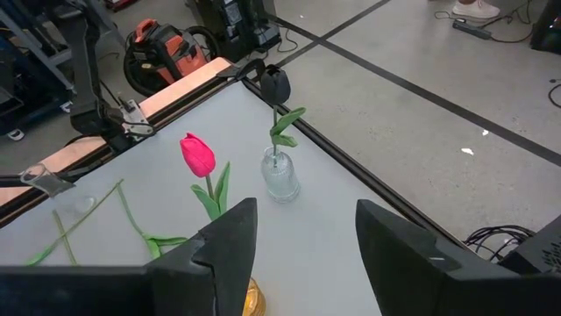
far object the long green leaf @ (209, 204) vs the green stem @ (55, 214)	The green stem.
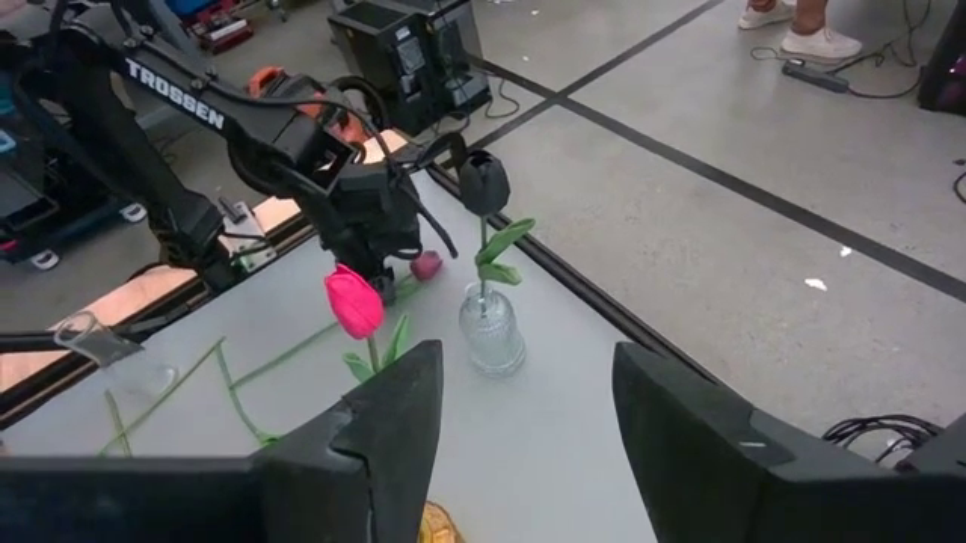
far object the long green leaf @ (504, 239) vs the pink bloom @ (353, 299)	The long green leaf.
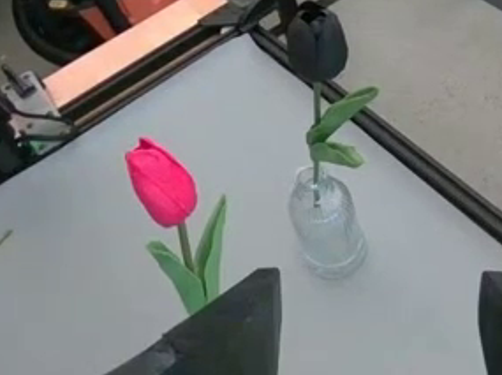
far object the narrower leaf @ (330, 152) vs the red tulip	The narrower leaf.
